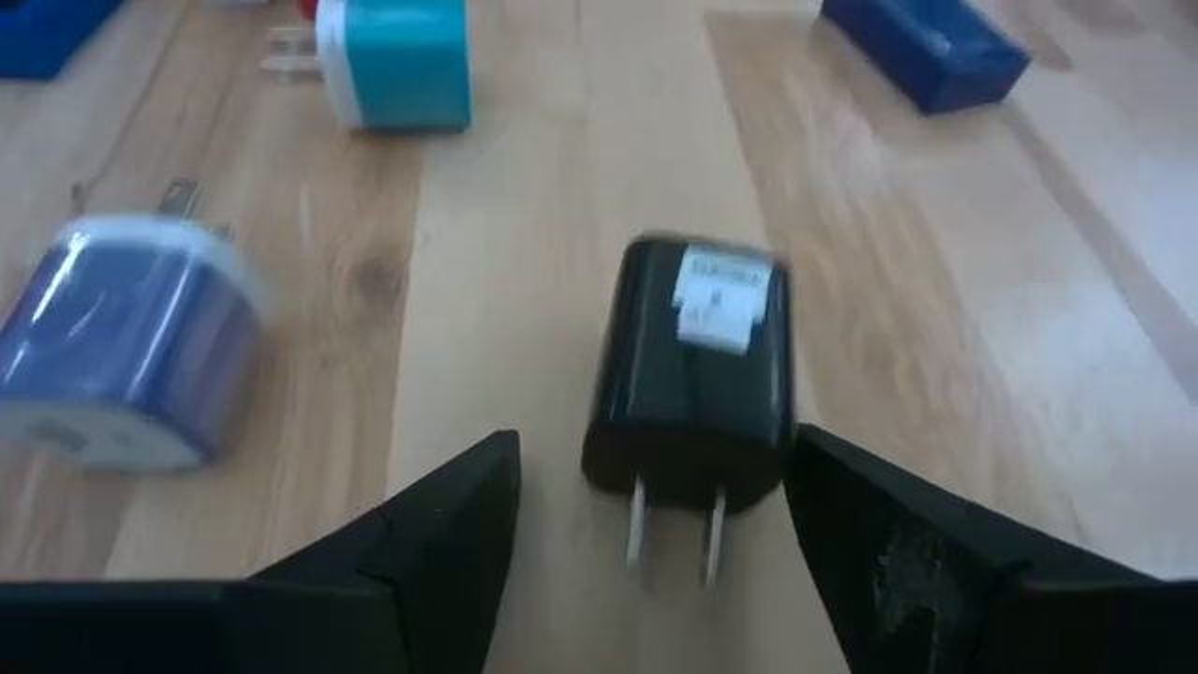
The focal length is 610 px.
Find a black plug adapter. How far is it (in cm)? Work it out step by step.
Position in the image: (691, 392)
Edges: (595, 386), (793, 428)
Apparent size = √((793 − 595)² + (428 − 386)²) = 202 px
Actual size ≈ 3.1 cm
Depth = focal length × actual size ÷ apparent size = 610 × 3.1 ÷ 202 = 9.4 cm
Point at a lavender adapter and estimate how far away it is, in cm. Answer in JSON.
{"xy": [122, 347], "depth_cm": 9.2}
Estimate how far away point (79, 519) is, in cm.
10.5
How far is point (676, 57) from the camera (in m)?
0.20
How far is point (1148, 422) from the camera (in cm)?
14.0
